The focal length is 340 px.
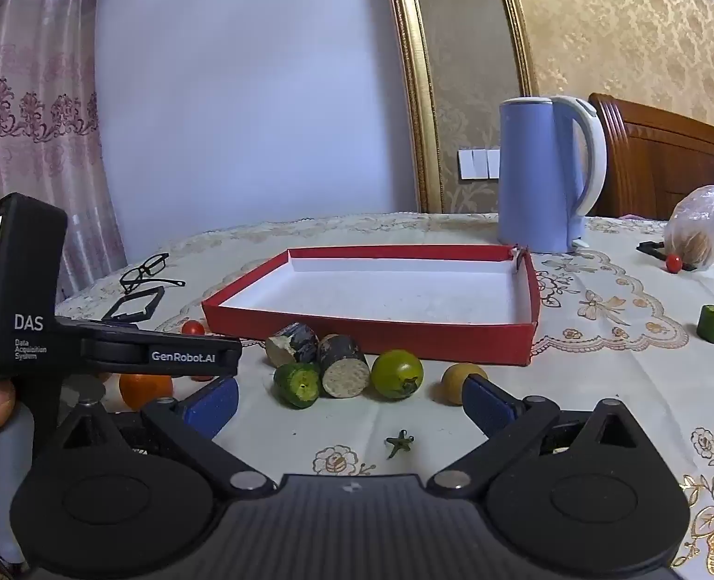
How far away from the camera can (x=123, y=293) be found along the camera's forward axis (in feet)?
1.775

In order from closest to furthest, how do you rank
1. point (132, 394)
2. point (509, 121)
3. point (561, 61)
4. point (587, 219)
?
point (132, 394)
point (509, 121)
point (587, 219)
point (561, 61)

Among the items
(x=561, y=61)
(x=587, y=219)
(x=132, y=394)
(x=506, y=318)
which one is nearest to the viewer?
(x=132, y=394)

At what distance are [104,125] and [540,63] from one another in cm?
169.9

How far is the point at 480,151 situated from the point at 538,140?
0.579m

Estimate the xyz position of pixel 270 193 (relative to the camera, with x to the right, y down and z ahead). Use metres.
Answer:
(-0.297, -0.337, 1.149)

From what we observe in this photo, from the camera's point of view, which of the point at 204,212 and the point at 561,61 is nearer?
the point at 561,61

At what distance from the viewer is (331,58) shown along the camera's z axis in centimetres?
96.3

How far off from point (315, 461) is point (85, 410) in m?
0.148

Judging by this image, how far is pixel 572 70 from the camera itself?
2.761 ft

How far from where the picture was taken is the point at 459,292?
0.370 m

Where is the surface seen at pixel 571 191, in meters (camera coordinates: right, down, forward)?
(0.312, -0.143, 0.422)

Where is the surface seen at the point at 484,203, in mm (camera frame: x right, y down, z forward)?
(395, -270, 1009)

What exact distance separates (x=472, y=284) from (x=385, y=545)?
37.1cm

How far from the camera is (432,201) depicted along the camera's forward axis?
1014 millimetres

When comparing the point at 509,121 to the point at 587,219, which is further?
the point at 587,219

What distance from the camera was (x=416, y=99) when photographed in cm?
90.1

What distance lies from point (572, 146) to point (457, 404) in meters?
0.420

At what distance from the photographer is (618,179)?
83.4 centimetres

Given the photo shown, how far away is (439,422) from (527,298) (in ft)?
0.560

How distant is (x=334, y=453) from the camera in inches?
7.49

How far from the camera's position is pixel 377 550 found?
1.48 inches
